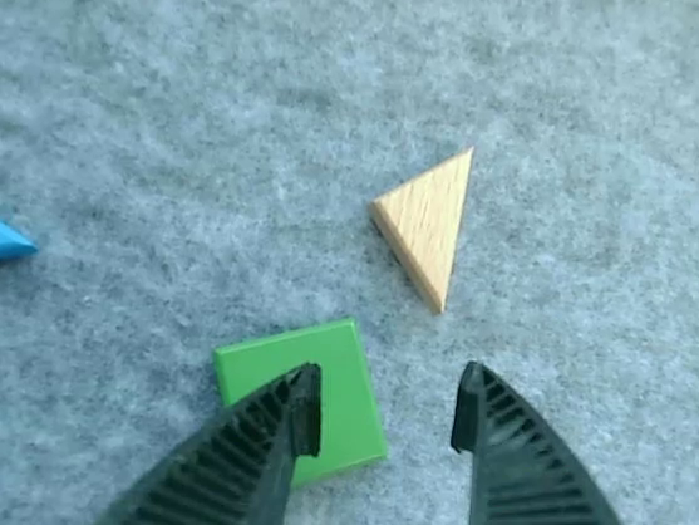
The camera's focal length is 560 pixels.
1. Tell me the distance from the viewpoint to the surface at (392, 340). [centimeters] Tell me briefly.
The surface at (392, 340) sits about 15 cm away.
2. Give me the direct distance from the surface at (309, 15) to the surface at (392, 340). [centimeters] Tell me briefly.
Around 10 cm.
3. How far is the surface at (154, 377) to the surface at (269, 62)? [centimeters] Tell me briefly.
Roughly 9 cm.
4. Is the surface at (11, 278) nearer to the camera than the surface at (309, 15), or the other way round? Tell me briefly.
The nearer one is the surface at (11, 278).
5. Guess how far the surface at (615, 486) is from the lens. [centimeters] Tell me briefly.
Estimated at 15 cm.
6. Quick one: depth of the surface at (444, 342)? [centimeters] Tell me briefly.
About 15 cm from the camera.
